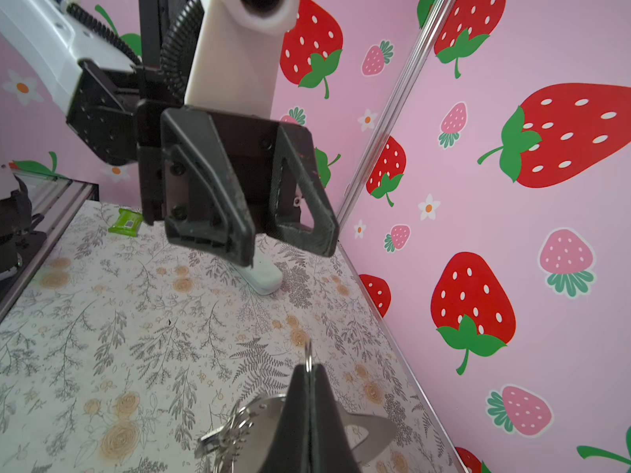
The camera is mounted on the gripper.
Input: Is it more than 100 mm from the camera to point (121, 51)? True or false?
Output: True.
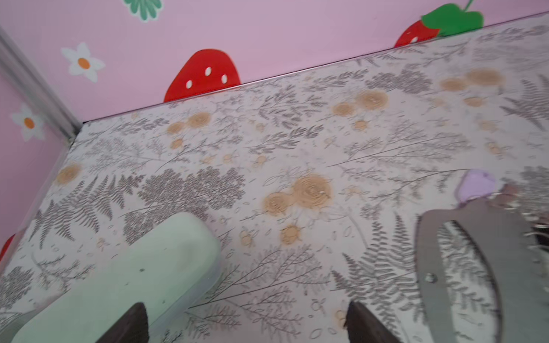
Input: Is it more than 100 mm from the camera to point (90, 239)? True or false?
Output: True.
